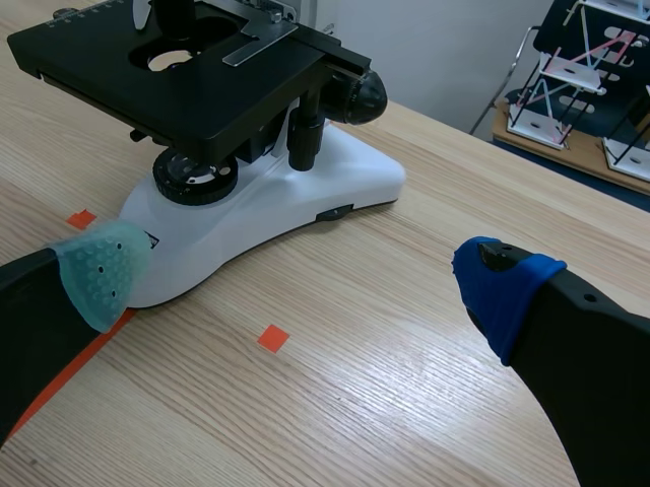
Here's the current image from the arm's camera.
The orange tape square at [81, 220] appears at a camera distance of 37 cm.
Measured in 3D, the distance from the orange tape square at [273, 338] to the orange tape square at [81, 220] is 22 cm.
